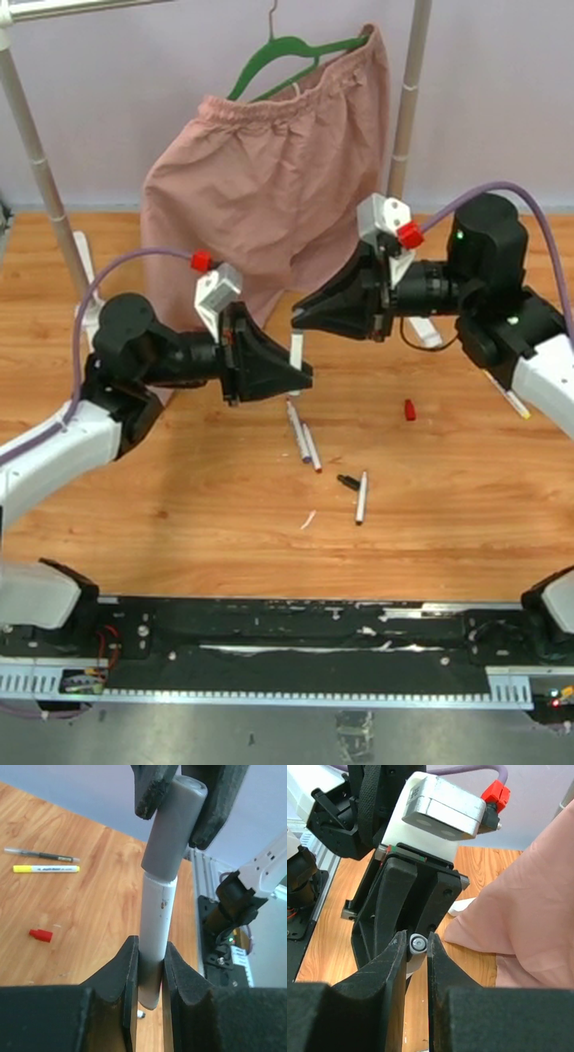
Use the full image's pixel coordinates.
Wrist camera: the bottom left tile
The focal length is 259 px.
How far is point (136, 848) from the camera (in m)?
0.68
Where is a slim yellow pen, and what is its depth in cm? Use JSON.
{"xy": [45, 868], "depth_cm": 48.8}
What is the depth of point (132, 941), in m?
0.13
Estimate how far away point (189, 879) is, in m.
0.69
